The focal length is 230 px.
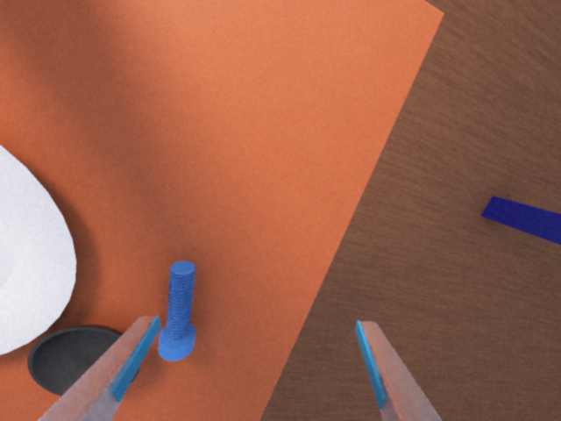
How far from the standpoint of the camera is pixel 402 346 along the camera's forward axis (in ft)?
4.852

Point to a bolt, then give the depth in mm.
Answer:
(179,314), 199 mm

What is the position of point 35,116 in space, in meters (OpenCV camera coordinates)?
(-0.163, -0.063, 0.156)

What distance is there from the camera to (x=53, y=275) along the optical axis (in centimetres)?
18.1

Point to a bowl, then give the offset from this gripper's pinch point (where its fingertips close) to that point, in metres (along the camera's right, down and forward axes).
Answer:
(69, 355), offset (-0.185, 0.087, 0.118)

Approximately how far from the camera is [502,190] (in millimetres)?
1209

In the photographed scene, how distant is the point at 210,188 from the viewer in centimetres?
19.2

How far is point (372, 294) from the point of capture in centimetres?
128.3

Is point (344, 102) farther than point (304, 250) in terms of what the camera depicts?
No

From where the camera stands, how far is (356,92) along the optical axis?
0.188 m

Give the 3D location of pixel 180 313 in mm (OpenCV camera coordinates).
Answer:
(-86, 88, 200)

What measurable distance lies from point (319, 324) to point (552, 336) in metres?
1.933

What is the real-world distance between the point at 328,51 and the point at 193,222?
172 millimetres

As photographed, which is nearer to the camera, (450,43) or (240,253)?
(240,253)

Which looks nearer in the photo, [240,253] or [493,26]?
[240,253]

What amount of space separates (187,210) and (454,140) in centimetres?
126.7

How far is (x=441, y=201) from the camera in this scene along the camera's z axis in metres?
1.160

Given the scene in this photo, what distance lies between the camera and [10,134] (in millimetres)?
157

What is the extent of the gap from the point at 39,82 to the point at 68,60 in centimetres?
2.4
